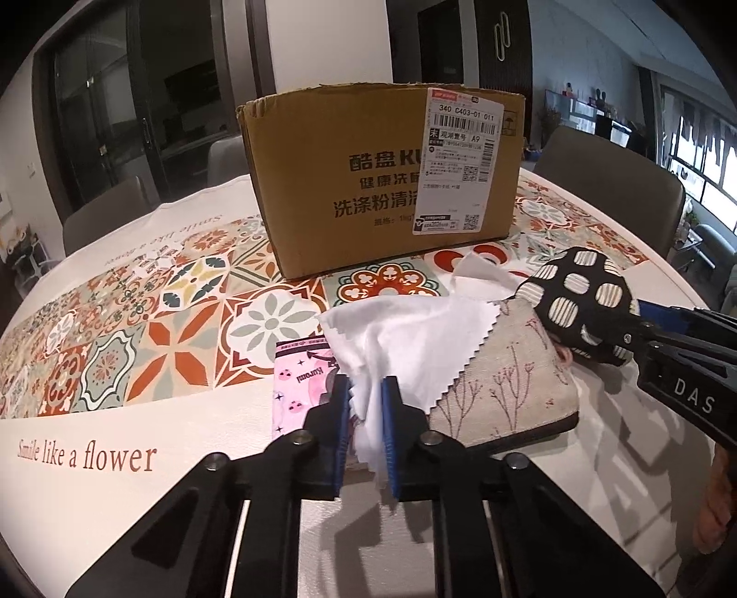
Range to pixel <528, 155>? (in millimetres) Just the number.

1923

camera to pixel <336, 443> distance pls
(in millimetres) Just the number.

79

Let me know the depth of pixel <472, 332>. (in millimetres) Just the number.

145

